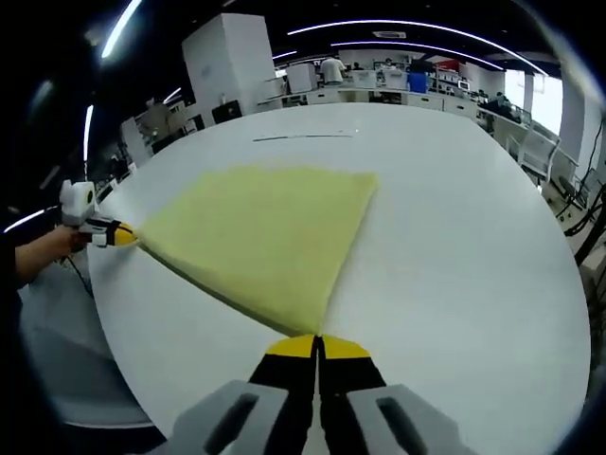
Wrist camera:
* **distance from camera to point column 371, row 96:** 3.564m.
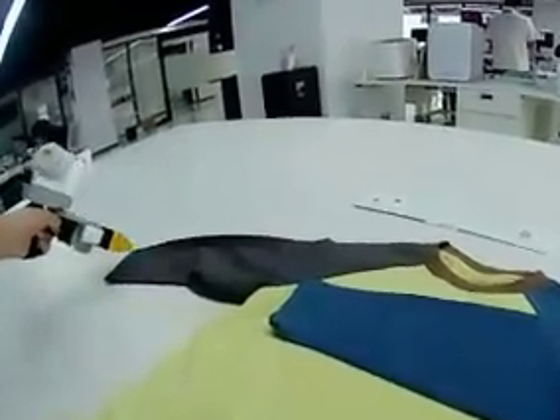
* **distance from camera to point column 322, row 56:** 2.826m.
